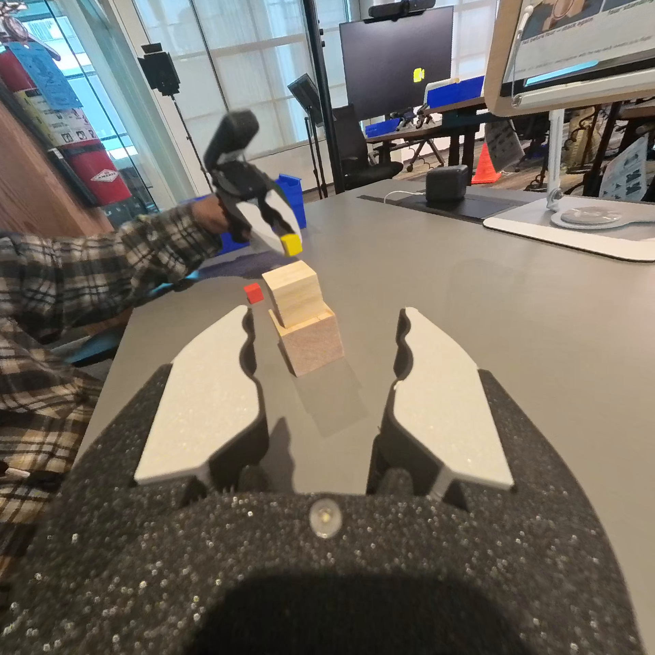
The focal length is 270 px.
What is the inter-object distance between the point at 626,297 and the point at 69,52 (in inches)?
224.30

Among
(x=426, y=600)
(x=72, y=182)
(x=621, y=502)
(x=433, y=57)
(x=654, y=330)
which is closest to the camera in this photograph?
(x=426, y=600)

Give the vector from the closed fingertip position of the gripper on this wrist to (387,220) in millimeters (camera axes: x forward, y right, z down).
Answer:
(431, 125, -214)

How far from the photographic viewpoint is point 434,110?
6.067ft

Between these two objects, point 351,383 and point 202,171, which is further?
point 202,171

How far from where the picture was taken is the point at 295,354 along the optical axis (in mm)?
243

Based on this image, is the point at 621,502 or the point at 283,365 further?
the point at 283,365

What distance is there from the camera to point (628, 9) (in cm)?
26.1

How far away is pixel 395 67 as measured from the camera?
364.3 cm

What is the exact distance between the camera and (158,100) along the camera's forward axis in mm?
3768

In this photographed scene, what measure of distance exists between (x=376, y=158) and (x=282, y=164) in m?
1.96

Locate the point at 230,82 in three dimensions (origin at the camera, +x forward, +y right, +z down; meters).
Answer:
(4.162, -1.465, -3.717)

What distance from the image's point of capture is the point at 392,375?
236 millimetres

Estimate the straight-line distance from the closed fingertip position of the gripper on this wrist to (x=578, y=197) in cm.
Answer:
56.2

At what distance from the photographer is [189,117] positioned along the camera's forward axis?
13.637 feet

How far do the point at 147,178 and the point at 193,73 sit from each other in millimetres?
1625

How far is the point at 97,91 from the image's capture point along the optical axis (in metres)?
3.57

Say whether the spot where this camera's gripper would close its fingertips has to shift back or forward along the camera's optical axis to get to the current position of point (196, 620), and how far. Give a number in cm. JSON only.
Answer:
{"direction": "back", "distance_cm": 10.5}

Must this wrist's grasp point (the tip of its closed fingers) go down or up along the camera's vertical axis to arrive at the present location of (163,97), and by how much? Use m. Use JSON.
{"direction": "up", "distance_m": 3.186}

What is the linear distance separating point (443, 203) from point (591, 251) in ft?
1.04

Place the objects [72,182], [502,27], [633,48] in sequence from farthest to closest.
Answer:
[72,182]
[502,27]
[633,48]

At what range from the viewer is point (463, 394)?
8.0 centimetres

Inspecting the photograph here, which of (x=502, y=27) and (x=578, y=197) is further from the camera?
(x=578, y=197)

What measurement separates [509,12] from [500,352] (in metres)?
0.44

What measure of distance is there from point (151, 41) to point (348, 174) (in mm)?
3637

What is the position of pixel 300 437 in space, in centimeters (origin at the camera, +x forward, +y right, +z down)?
(20.6, -2.0, 8.3)

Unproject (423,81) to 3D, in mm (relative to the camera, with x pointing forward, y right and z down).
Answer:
(3856, 1343, -3449)
